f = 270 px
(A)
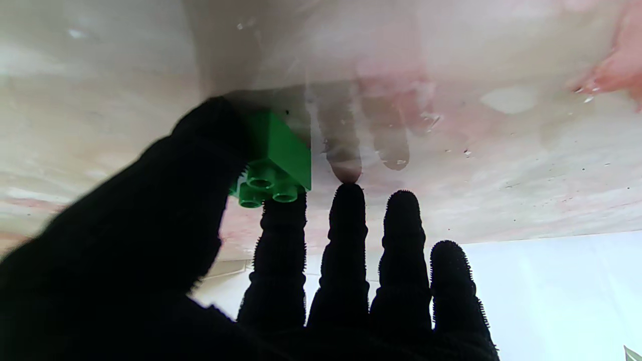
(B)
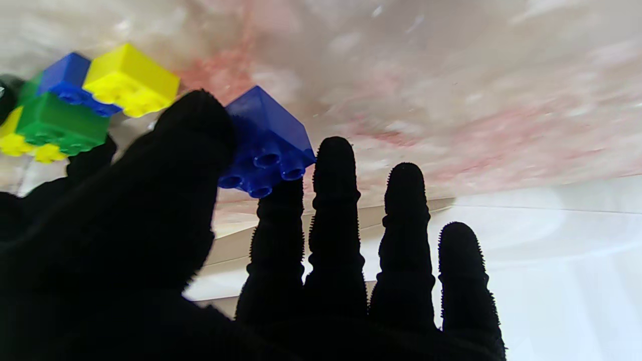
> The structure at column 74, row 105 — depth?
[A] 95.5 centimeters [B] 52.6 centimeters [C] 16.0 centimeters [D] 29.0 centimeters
C
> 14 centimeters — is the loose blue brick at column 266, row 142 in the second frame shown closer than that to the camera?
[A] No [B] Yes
B
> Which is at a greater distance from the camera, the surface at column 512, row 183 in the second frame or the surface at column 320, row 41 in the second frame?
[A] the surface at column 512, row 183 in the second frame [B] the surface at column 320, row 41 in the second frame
A
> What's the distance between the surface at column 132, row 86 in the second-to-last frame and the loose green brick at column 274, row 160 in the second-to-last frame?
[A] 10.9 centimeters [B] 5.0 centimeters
B
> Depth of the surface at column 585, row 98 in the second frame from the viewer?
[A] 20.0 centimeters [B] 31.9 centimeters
A
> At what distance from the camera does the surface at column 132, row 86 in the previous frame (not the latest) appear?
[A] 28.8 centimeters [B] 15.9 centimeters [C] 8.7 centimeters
C
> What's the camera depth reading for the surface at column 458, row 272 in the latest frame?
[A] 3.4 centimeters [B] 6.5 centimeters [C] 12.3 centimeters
C
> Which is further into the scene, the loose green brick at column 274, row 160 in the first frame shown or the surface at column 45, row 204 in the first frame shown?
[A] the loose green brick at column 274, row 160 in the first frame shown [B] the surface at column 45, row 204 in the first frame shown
B
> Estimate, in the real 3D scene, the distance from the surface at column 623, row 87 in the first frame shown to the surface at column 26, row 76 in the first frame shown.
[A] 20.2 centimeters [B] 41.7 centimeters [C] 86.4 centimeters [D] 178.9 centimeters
A
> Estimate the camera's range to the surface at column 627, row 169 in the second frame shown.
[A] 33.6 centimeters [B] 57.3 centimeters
A
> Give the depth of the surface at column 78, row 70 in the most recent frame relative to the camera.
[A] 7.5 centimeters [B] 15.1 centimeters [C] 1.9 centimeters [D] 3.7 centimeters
B
